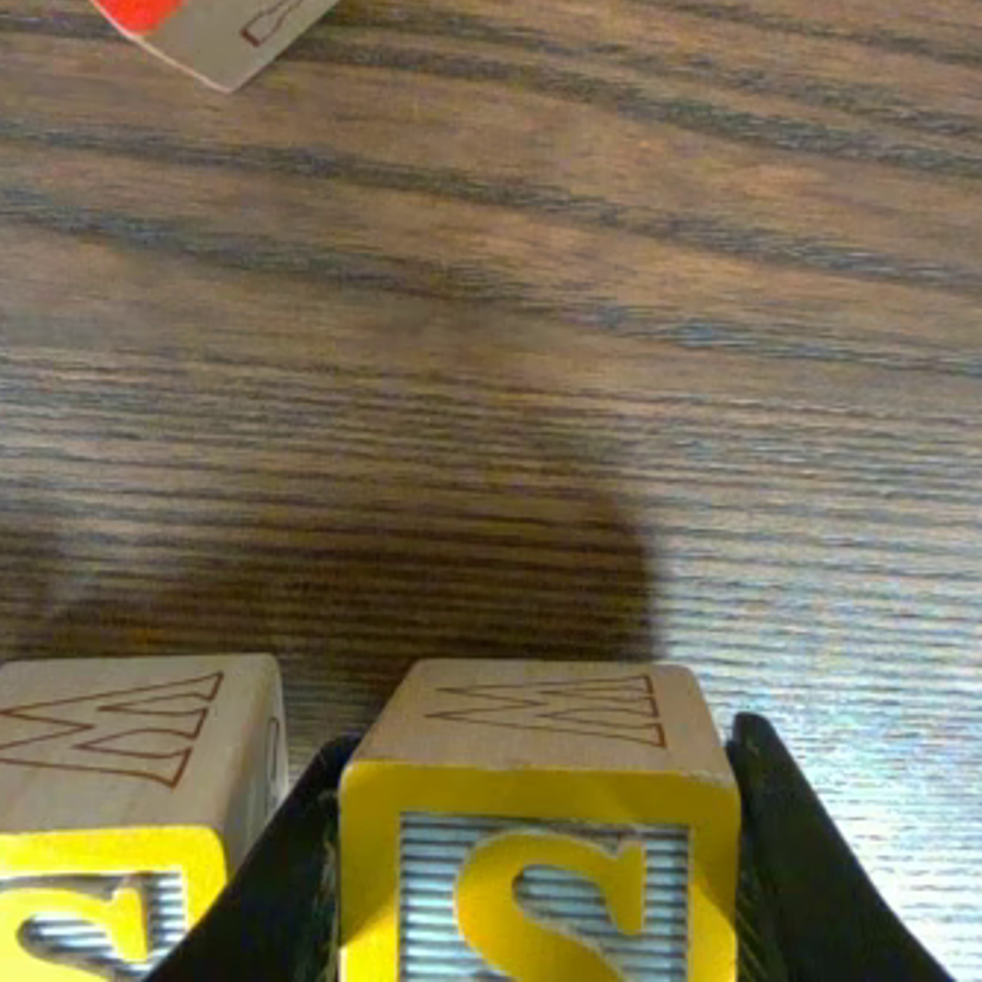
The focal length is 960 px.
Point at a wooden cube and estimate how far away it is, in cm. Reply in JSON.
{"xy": [539, 792], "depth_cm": 7.2}
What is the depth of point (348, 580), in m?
0.106
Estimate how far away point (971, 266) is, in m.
0.104
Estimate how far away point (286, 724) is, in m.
0.109
